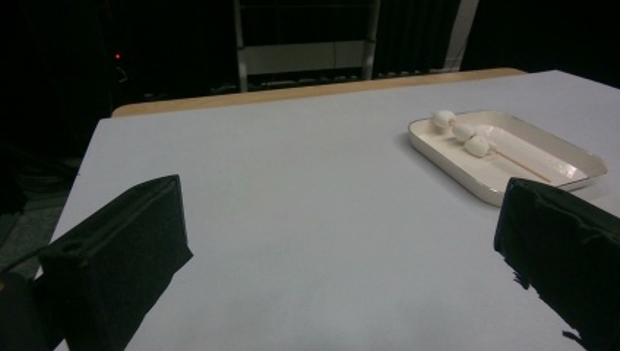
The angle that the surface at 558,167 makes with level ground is 2 deg.
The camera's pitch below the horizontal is 35 deg.
